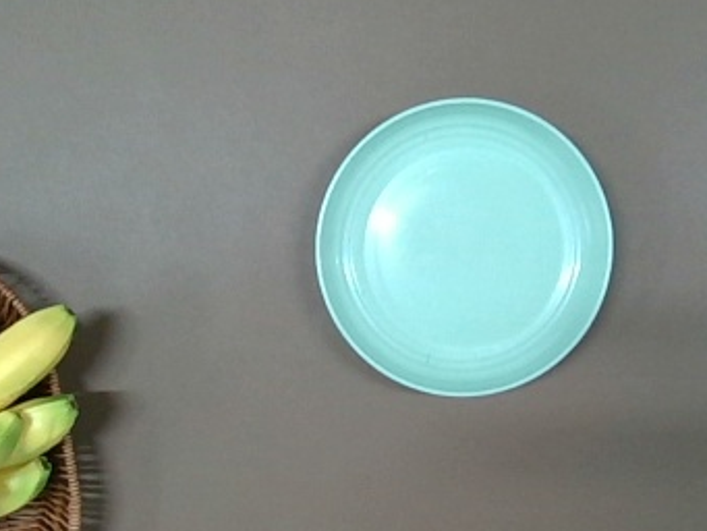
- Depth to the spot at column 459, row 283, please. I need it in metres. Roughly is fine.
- approx. 0.56 m
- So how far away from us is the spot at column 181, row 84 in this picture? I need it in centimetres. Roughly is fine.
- approx. 58 cm
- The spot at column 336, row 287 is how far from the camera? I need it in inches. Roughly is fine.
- approx. 22 in
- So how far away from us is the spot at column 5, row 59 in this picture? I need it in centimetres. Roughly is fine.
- approx. 59 cm
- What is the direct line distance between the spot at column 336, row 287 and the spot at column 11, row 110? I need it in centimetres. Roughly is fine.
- approx. 26 cm
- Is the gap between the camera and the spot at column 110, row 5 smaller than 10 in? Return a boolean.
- false
